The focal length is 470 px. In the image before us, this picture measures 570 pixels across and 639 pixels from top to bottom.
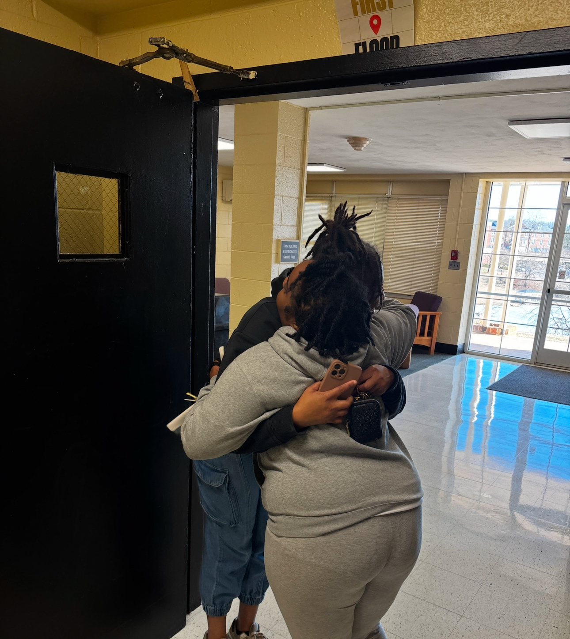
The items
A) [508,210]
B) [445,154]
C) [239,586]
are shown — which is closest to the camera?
[239,586]

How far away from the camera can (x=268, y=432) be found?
3.32ft

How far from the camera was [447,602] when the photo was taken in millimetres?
2070

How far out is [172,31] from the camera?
1.63 m

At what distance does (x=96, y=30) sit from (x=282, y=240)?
191cm

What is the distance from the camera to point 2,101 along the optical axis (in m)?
1.07

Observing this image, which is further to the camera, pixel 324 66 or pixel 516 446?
pixel 516 446

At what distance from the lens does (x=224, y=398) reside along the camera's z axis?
1.00m

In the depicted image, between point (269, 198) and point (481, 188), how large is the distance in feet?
15.0

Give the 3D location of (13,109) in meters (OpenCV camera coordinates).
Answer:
(-0.63, -0.49, 1.09)

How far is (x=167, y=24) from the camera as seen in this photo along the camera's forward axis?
1.65 meters

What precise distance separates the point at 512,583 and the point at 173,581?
156 centimetres

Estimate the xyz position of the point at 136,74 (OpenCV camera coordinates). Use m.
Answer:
(-0.42, -0.69, 1.34)

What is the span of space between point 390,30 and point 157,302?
3.34 ft

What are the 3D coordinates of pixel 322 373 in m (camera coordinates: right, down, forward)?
(0.08, 0.12, 1.02)

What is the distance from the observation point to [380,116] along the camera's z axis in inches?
147

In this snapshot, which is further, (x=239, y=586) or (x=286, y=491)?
(x=239, y=586)

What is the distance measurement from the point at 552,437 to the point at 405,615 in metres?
2.73

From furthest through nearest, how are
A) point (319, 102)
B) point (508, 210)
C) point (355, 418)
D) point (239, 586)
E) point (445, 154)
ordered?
point (508, 210)
point (445, 154)
point (319, 102)
point (239, 586)
point (355, 418)

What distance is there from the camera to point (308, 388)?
3.28ft

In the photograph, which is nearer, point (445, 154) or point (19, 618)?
point (19, 618)

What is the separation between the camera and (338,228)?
1.09m

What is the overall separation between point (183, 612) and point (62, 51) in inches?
75.0
